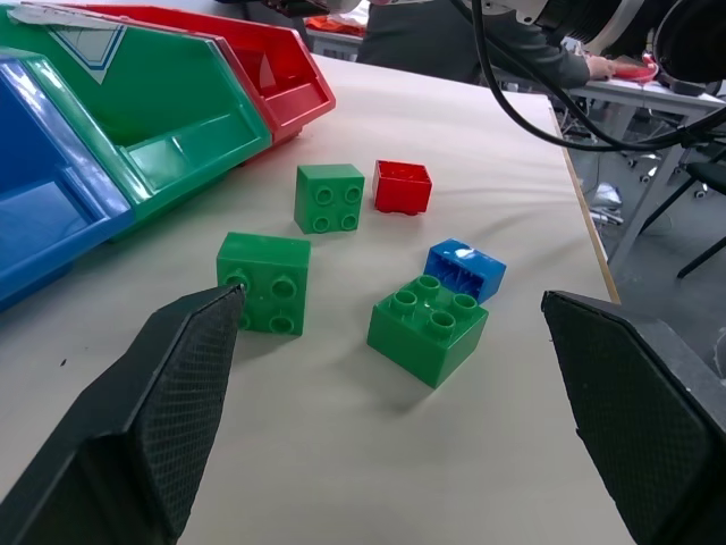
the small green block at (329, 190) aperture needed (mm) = 35
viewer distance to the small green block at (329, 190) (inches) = 9.0
